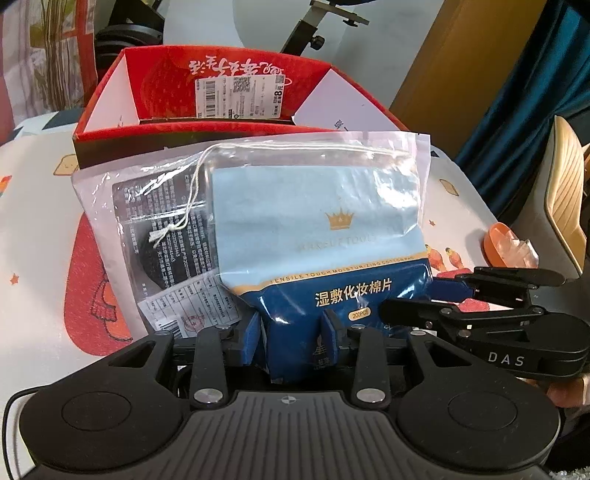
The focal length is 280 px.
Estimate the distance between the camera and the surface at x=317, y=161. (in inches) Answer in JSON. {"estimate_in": 7.2}
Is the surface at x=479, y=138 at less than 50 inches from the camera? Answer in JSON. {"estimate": true}
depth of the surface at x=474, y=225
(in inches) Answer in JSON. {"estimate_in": 17.2}
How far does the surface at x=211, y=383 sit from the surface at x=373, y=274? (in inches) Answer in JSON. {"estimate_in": 5.6}
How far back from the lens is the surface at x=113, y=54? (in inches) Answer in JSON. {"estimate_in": 22.2}
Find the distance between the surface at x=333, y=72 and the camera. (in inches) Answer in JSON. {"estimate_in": 13.8}
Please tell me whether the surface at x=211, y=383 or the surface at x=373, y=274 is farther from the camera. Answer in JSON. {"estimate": "surface at x=373, y=274"}
